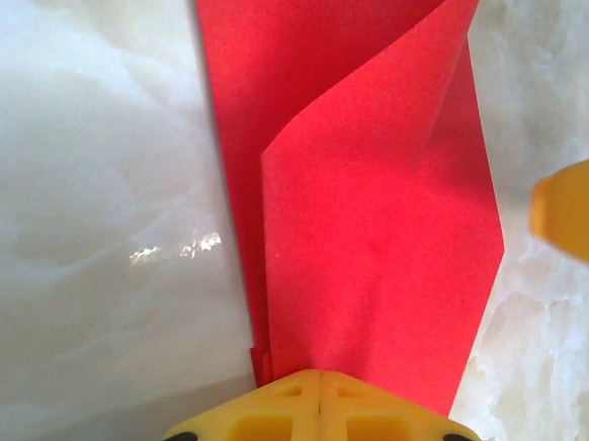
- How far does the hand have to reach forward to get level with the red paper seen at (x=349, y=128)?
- 3.5 centimetres
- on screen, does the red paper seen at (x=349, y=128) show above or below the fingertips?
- above
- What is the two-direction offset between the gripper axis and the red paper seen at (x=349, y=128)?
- right 0.7 centimetres, up 5.4 centimetres
